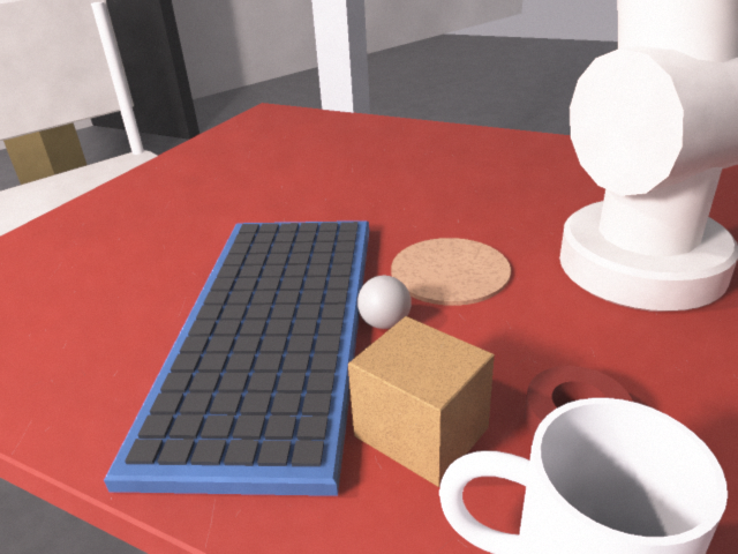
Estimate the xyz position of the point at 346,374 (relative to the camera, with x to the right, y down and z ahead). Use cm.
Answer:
(-1.5, 6.4, 39.1)

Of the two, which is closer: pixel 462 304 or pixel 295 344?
pixel 295 344

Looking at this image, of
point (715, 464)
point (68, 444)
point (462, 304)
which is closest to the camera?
point (715, 464)

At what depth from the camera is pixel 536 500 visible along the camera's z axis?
0.231m

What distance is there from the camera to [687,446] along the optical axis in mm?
239

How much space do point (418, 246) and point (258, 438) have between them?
25.6 centimetres

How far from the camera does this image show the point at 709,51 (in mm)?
381

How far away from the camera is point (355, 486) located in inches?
13.15

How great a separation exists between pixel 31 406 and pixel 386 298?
251 mm

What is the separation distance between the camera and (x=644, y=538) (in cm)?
20.2

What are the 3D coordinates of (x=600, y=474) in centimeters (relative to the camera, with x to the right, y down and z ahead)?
(10.8, 9.2, 27.8)

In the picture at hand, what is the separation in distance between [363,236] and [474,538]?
31.8cm

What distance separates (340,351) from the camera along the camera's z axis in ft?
1.347

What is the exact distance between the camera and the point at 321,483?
32.2 centimetres

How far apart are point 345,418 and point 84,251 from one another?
0.354 meters

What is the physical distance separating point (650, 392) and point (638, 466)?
0.433 feet

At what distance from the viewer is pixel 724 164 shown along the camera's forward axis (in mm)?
423

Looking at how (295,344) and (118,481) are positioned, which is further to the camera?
(295,344)

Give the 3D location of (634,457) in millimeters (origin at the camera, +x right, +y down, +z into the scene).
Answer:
(118, 80, 264)

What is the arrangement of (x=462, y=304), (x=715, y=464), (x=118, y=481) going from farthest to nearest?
1. (x=462, y=304)
2. (x=118, y=481)
3. (x=715, y=464)

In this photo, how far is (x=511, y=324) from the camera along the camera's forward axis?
0.448m

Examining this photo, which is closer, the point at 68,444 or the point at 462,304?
the point at 68,444

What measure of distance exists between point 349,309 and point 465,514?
0.205 meters
